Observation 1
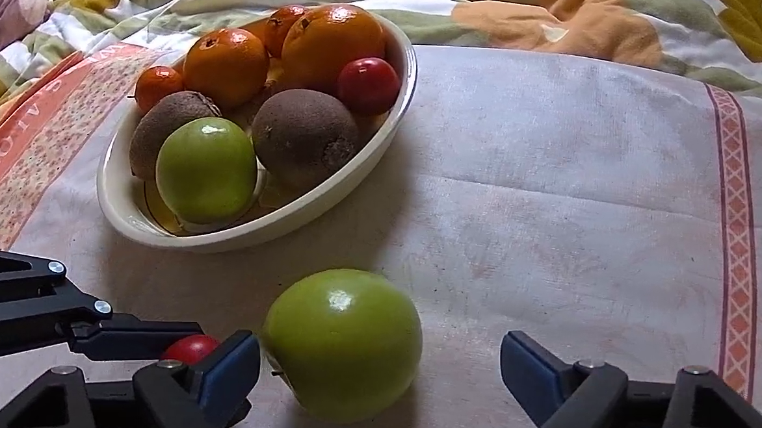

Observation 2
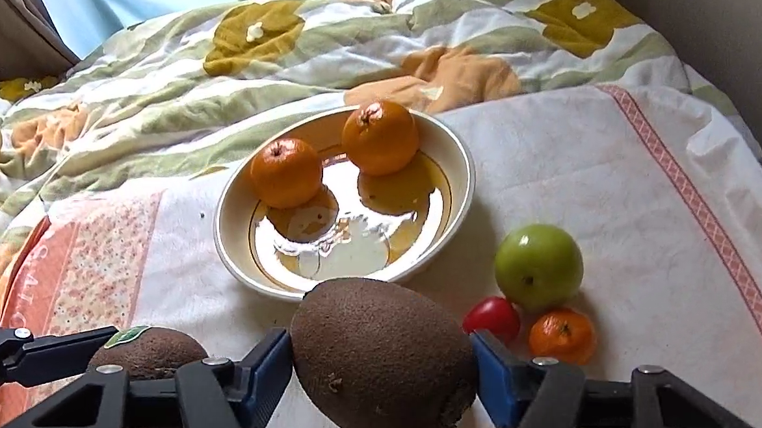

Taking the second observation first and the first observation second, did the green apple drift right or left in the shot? Left
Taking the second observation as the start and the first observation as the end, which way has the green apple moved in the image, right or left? Left
